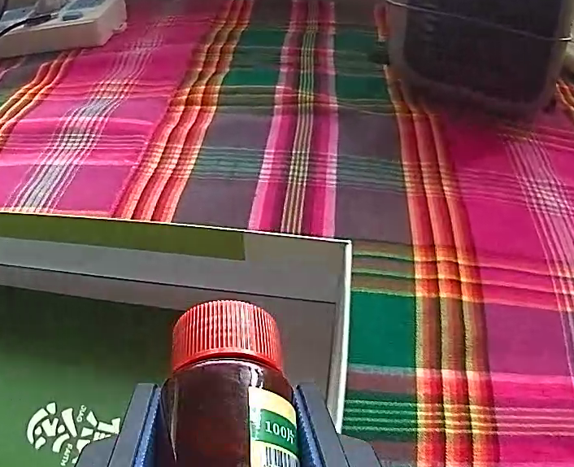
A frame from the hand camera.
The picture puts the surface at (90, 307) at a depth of 0.192 metres.
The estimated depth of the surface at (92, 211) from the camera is 0.237 metres.
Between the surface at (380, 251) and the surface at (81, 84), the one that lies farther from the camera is the surface at (81, 84).
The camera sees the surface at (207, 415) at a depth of 0.092 metres.
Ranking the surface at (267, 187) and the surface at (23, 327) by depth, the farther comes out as the surface at (267, 187).
